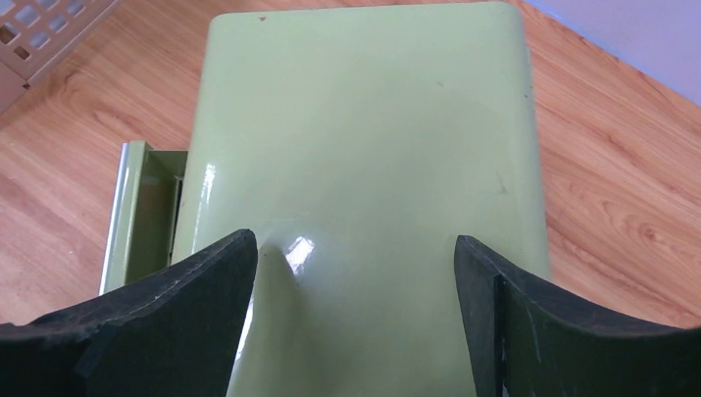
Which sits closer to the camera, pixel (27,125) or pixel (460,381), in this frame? Pixel (460,381)
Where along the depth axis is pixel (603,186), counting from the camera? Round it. Roughly 15 in
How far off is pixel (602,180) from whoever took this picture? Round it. Roughly 15 in
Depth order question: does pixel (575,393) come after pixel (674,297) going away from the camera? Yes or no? No
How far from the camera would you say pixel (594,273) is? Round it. Roughly 14 in
